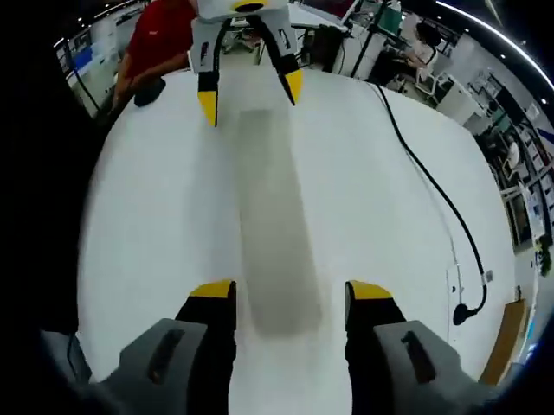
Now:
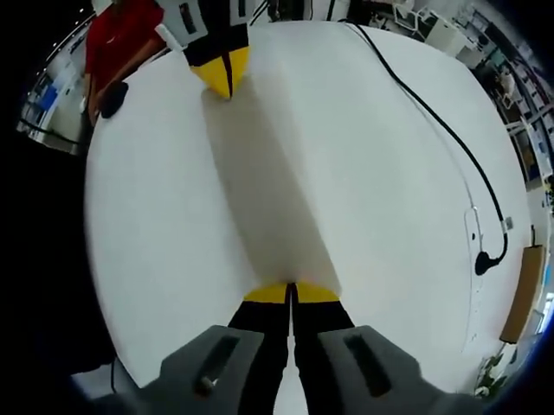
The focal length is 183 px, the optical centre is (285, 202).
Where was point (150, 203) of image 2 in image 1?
[158, 202]
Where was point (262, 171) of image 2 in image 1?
[271, 203]
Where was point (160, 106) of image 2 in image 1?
[189, 116]
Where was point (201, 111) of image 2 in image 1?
[226, 134]
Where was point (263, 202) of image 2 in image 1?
[266, 230]
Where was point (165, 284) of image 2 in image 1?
[152, 281]
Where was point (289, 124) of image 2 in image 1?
[302, 167]
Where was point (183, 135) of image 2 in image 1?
[206, 151]
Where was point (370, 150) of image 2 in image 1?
[367, 204]
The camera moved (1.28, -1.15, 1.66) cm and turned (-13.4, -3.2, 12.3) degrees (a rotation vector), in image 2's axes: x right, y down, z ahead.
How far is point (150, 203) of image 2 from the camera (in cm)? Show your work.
Same point in image 1: (158, 202)
Lens distortion: too large to triangulate
Depth by eye ≈ 15.9 cm
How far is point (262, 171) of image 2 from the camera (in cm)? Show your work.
Same point in image 1: (271, 203)
Lens distortion: small
Corrected for the turn = (271, 203) rotated by (13.4, 3.2, -12.3) degrees = (277, 162)
Disparity in x = 277 - 262 = 15 px
Pixels from centre = 277 - 285 = -8 px
Depth = (focal length · move right - pixels from centre · move ahead) / disparity = (183 · 1.28 - (-8) · 1.66) / 15 = (234.24 - (-13.28)) / 15 = 247.52 / 15 = 16.5 cm
